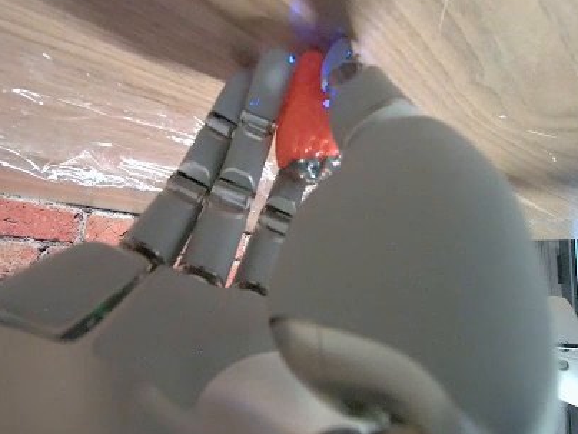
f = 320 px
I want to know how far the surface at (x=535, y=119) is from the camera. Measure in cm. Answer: The camera is 17.7 cm from the surface at (x=535, y=119).
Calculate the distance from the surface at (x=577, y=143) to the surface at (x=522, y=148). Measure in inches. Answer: approx 1.1 in
